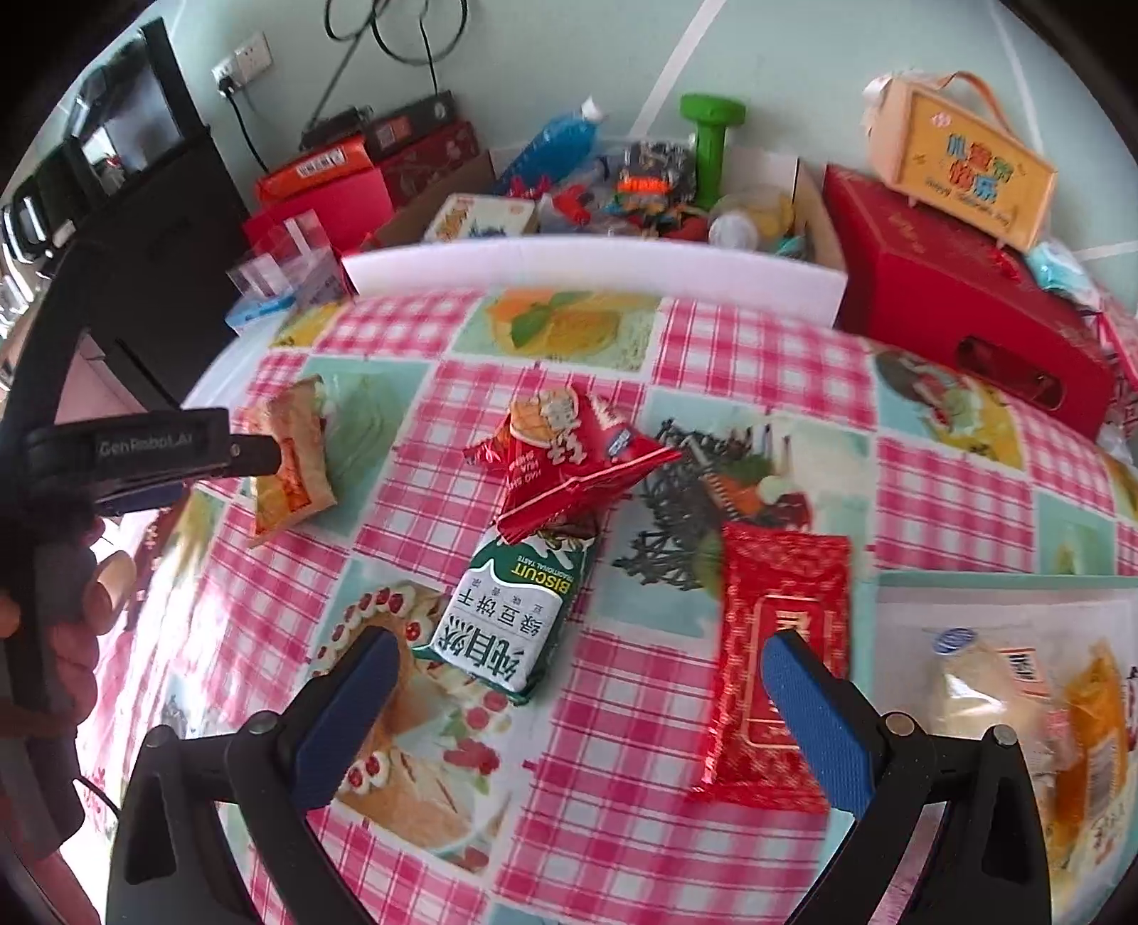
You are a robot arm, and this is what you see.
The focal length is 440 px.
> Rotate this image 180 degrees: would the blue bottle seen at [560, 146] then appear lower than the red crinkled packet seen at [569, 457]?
yes
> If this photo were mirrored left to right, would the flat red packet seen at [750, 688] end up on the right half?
no
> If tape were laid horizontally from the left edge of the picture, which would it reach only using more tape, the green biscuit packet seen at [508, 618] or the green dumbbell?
the green dumbbell
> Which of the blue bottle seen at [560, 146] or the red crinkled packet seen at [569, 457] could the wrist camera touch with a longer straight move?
the blue bottle
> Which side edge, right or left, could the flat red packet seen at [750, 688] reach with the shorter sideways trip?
right
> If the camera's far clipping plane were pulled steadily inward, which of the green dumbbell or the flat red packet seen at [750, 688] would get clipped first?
the green dumbbell
